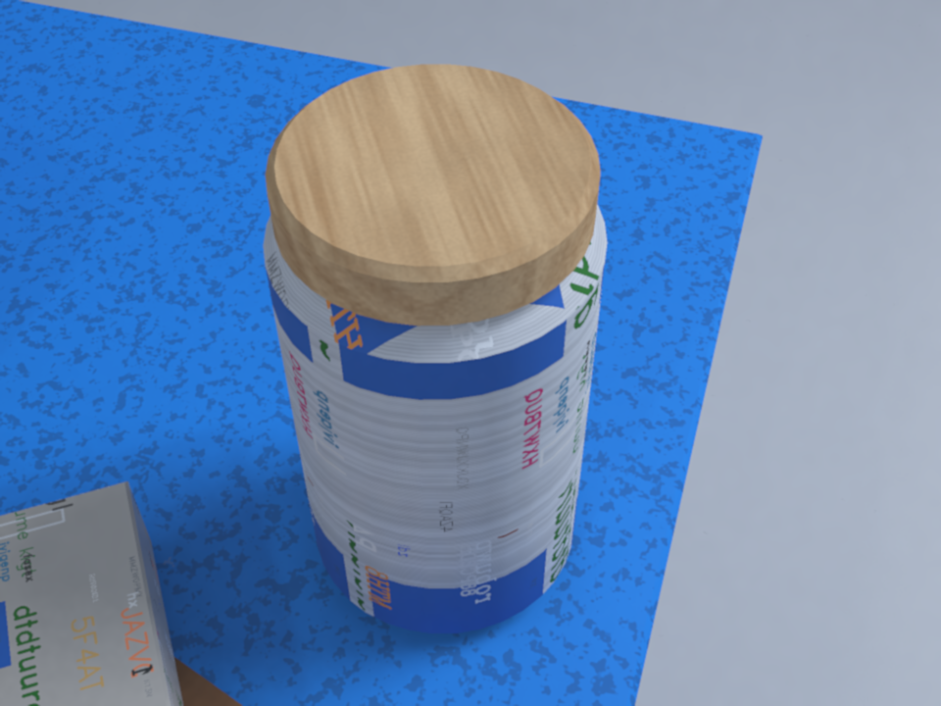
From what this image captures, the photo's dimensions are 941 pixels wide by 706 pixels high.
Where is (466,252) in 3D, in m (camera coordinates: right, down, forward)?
(-0.001, -0.018, 0.205)

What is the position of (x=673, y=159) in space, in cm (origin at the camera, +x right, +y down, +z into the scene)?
(7.3, -7.0, 42.3)

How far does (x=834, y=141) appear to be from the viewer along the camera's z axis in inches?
54.44

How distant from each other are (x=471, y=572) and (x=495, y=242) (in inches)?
3.76

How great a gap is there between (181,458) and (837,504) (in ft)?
2.707

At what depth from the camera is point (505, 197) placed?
0.214m

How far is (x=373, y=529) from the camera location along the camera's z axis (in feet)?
0.858

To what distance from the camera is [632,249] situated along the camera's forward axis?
15.41 inches

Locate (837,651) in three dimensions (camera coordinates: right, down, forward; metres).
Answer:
(0.298, 0.242, 0.949)

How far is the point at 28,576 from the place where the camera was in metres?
0.275

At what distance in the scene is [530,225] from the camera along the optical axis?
209mm

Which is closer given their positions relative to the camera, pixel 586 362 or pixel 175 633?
pixel 586 362

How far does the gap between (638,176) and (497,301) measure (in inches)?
8.68

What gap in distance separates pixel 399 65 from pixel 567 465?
1.288 meters

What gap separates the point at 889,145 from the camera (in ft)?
4.520

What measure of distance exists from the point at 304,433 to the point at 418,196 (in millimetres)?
69

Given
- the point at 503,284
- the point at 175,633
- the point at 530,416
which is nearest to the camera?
the point at 503,284

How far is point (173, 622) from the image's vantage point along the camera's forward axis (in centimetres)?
30.0

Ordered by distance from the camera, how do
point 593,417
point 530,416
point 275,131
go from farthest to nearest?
1. point 275,131
2. point 593,417
3. point 530,416

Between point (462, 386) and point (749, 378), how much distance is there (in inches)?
37.80

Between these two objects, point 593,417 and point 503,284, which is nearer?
point 503,284

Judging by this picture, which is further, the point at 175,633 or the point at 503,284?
the point at 175,633

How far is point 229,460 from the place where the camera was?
1.097ft
